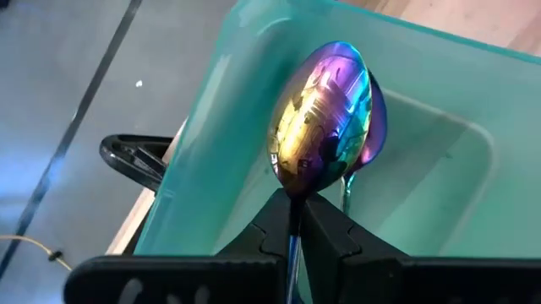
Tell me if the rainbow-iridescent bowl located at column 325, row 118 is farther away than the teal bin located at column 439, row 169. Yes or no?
No
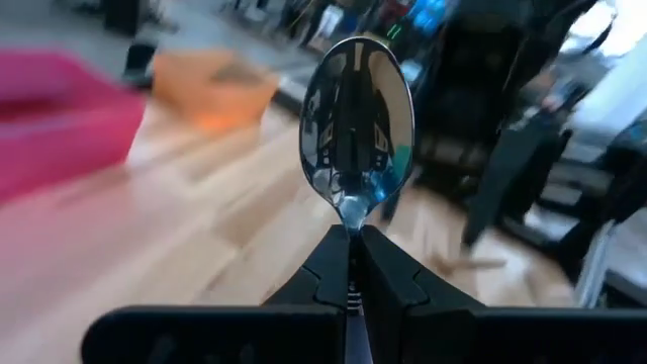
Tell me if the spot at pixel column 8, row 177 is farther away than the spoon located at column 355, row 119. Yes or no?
Yes
